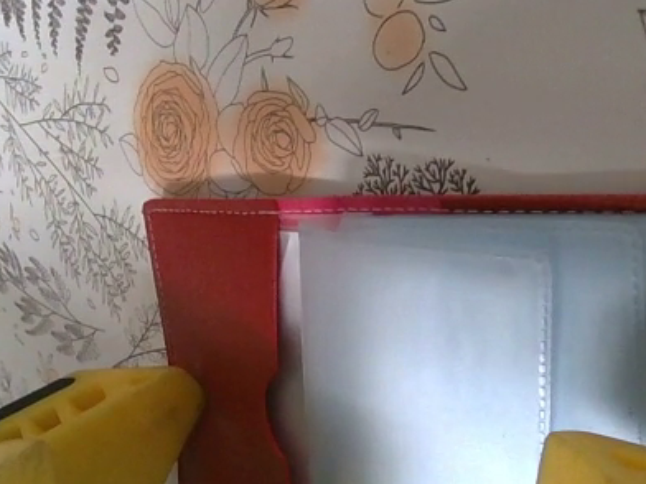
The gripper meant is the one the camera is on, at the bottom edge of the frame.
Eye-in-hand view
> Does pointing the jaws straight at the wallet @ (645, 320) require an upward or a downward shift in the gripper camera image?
up
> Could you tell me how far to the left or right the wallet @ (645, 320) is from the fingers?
5.5 centimeters right
